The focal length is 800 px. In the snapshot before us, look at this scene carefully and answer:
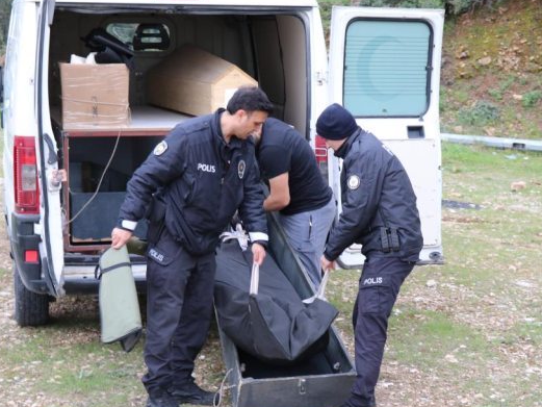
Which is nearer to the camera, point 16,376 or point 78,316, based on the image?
point 16,376

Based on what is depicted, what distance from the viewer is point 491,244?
8237 mm

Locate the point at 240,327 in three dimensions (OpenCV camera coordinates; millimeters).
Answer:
(-160, 658, 4268)

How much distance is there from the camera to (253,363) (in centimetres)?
457

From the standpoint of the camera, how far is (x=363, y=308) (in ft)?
13.7

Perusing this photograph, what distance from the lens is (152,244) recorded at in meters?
4.16

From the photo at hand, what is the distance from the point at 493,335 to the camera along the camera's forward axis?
5.64 meters

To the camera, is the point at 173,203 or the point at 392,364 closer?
the point at 173,203

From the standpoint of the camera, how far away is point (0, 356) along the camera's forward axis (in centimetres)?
496

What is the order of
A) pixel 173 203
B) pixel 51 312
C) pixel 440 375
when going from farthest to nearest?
pixel 51 312 → pixel 440 375 → pixel 173 203

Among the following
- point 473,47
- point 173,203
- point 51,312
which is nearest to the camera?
point 173,203

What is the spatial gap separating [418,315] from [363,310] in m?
2.01

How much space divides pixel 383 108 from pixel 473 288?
2077mm

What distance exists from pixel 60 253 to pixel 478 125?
1166 centimetres

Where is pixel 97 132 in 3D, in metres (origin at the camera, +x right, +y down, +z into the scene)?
(-1.11, -0.45, 5.17)

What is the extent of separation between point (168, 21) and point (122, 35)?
44 centimetres

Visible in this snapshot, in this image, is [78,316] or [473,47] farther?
[473,47]

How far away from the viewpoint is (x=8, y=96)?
5356 millimetres

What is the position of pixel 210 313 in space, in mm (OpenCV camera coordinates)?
(-328, 600, 4379)

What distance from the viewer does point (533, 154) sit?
13453mm

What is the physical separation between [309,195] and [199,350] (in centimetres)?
123

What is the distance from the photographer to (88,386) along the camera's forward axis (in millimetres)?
4536

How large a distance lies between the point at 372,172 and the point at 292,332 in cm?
95
